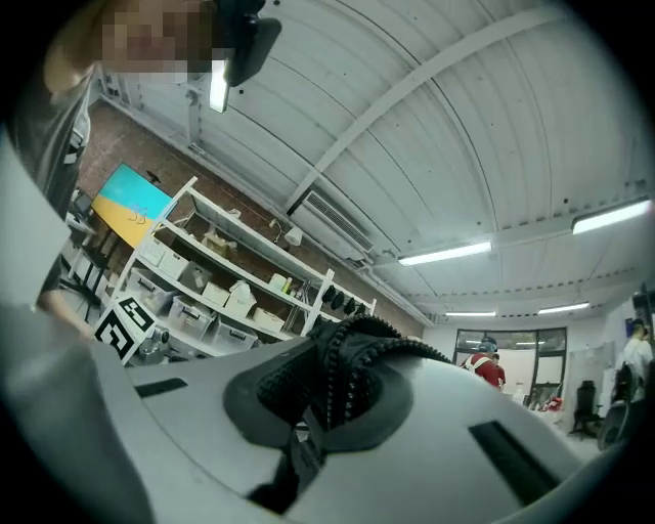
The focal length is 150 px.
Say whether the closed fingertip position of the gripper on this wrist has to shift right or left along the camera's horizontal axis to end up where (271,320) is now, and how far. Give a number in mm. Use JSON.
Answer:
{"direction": "left", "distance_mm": 572}

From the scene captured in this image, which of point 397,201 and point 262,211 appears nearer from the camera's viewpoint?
point 397,201

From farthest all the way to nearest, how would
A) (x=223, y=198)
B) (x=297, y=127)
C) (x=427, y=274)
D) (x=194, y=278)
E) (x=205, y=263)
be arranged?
1. (x=427, y=274)
2. (x=223, y=198)
3. (x=205, y=263)
4. (x=297, y=127)
5. (x=194, y=278)

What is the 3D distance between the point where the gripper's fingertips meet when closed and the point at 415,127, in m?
1.711

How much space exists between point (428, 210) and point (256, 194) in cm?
248.3

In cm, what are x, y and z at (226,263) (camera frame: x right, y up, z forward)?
(-101.5, -3.5, 141.3)

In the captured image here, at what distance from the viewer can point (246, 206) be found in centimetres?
224.8

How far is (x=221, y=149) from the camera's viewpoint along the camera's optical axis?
196.3 centimetres

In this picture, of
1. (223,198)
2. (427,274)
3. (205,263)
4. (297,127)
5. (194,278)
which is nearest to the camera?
(194,278)

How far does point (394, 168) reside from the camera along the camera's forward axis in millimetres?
1439

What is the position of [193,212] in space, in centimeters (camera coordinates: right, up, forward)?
(-184.3, 66.6, 170.9)

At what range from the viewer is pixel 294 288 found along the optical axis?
244.7 centimetres

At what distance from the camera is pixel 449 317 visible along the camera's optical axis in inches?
166.38

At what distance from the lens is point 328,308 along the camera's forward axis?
8.268 feet

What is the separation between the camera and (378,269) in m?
3.572

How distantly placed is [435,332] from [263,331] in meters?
5.686

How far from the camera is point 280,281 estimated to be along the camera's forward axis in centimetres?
192.2

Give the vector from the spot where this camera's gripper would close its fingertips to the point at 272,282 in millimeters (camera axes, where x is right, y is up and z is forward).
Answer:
(-670, -237, 1770)

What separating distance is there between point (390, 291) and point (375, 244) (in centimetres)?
128.2

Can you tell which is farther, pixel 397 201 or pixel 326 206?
pixel 326 206

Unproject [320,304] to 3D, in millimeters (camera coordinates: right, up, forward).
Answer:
(-70, -570, 1929)

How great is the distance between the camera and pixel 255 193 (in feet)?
7.238

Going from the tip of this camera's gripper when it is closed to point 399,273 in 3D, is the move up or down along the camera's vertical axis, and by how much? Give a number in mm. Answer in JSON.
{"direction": "down", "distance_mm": 261}

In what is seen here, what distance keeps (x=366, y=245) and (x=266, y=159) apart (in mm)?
2017

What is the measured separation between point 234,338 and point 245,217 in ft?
5.725

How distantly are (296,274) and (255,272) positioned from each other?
0.639 m

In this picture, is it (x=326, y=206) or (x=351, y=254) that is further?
(x=351, y=254)
